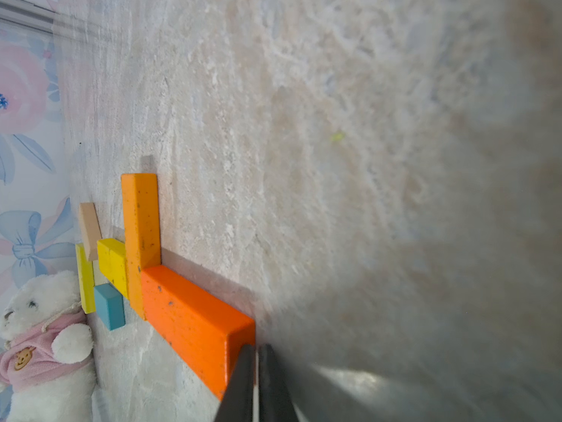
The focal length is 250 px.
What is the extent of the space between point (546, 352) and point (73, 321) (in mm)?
533

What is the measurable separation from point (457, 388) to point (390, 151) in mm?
51

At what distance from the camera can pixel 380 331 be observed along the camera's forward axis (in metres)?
0.069

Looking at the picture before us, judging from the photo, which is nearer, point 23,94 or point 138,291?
point 138,291

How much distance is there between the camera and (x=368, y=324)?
0.231 feet

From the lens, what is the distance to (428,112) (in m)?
0.058

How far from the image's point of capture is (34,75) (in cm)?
43.2

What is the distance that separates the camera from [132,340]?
0.222 metres

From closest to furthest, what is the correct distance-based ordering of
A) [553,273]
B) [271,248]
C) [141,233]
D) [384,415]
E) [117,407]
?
[553,273]
[384,415]
[271,248]
[141,233]
[117,407]

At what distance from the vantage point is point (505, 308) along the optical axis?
52 mm

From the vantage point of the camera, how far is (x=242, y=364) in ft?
0.262

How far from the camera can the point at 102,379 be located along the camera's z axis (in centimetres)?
34.7

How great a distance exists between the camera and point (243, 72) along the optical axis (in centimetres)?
9.5

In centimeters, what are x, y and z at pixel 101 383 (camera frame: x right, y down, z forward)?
(-27.1, 24.3, 35.7)

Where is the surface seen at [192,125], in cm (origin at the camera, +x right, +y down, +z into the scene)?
(-4.4, -3.9, 12.2)

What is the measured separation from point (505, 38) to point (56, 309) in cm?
54.2

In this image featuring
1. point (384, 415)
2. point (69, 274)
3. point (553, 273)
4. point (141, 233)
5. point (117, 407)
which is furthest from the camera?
point (69, 274)

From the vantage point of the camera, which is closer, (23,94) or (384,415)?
(384,415)

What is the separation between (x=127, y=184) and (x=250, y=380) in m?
0.131

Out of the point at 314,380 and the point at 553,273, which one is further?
the point at 314,380

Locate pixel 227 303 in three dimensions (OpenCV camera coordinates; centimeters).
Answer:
(-2.5, 3.9, 11.4)

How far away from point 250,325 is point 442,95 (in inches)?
3.54
